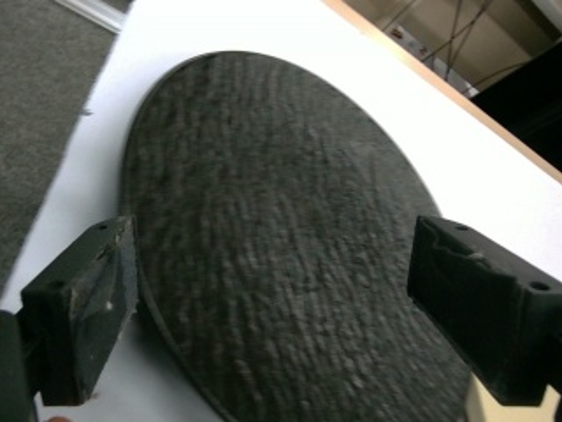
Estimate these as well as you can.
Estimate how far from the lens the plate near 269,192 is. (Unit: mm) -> 187 millimeters
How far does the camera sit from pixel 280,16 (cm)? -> 28.7 centimeters
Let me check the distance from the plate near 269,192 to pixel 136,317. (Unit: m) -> 0.088 meters
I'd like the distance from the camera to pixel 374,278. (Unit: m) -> 0.211 meters
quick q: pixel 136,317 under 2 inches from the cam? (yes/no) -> no
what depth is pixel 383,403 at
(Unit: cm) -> 17.1 centimeters
